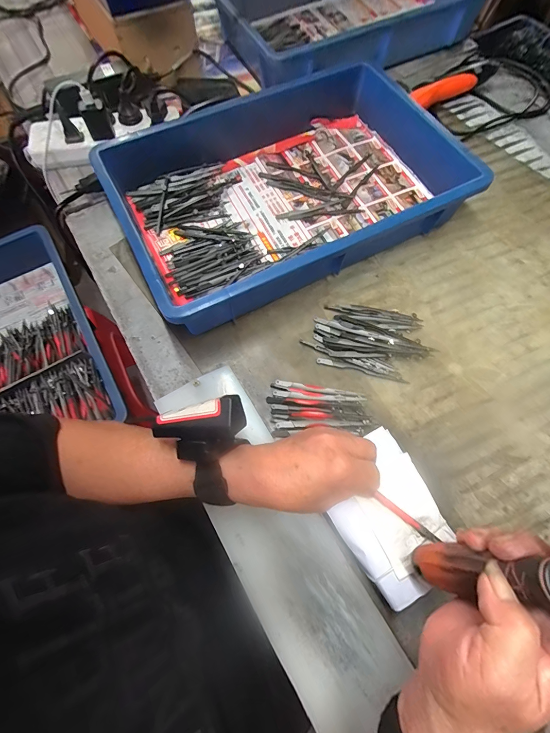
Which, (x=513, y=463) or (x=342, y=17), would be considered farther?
(x=342, y=17)

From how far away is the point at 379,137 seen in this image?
525 millimetres

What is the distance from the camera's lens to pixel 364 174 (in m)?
0.497

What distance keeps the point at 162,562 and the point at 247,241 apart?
0.373m

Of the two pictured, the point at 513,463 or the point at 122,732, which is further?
the point at 513,463

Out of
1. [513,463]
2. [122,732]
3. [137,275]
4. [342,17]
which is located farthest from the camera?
[342,17]

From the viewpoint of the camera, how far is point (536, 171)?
0.510 m

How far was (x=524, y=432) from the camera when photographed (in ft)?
1.187

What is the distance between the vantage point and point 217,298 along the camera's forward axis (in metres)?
0.338

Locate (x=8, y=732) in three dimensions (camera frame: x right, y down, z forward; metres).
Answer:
(-0.108, 0.149, 0.134)

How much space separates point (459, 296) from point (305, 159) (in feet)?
1.007

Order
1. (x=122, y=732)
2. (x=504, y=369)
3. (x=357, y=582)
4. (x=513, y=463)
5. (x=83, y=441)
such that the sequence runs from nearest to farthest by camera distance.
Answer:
(x=122, y=732) → (x=83, y=441) → (x=357, y=582) → (x=513, y=463) → (x=504, y=369)

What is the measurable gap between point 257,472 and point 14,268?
64.6cm

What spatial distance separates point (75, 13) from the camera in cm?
64.0

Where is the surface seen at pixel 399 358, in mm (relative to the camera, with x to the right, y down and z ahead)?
(147, -10, 388)

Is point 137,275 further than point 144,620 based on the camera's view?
Yes

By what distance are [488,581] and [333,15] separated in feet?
3.071

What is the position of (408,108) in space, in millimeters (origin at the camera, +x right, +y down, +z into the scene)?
(186, -360, 461)

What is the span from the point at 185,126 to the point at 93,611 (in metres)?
0.530

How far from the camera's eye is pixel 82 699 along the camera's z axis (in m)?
0.160

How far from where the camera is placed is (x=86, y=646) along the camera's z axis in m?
0.175

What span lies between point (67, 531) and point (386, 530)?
24.7 centimetres

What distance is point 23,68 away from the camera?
547 millimetres
